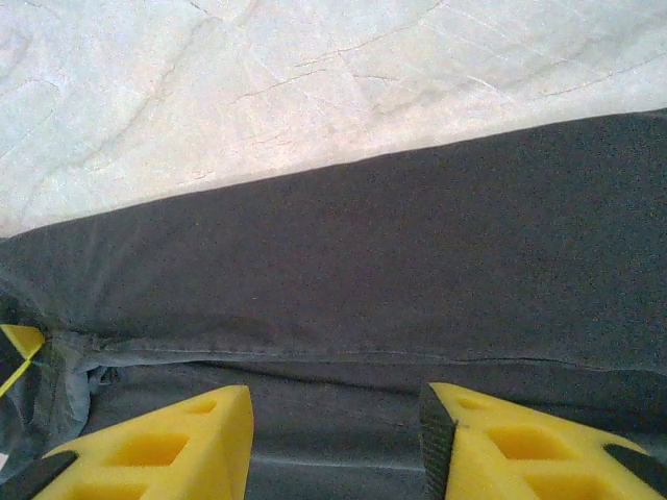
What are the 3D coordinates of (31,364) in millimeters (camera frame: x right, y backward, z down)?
(-265, -362, 101)

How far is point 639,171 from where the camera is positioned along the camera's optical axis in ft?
0.592

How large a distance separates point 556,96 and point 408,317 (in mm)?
134

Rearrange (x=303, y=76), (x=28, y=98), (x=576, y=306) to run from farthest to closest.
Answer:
(x=28, y=98)
(x=303, y=76)
(x=576, y=306)

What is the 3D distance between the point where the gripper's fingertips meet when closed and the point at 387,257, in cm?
15.1

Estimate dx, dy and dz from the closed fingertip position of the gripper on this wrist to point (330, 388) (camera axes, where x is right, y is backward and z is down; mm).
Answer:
(0, -164, 51)

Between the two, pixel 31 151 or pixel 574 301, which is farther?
pixel 31 151

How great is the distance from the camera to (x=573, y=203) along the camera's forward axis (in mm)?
193

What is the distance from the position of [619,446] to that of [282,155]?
0.229 metres

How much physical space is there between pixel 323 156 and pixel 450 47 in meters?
0.090

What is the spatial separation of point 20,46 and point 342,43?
32.0 cm

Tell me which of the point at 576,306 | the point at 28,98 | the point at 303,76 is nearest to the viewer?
the point at 576,306

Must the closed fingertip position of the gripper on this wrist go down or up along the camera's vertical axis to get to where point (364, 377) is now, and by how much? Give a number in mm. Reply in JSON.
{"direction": "down", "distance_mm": 42}

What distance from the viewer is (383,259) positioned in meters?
0.237

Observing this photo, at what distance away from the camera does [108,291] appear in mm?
339

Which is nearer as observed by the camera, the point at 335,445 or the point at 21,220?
the point at 335,445

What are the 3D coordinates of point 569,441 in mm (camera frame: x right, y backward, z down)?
(38, -63, 30)

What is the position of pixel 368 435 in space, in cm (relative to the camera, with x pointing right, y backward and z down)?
(2.4, -24.5, 11.1)

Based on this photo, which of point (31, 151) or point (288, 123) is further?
point (31, 151)

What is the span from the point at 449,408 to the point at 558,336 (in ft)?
0.517

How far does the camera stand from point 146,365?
1.038 ft

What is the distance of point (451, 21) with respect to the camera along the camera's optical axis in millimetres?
207

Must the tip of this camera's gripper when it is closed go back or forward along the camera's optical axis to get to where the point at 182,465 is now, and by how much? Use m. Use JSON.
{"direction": "back", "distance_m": 0.033}

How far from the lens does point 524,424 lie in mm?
69

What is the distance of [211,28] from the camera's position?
0.893 feet

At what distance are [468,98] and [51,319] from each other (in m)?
0.389

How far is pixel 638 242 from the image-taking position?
183 millimetres
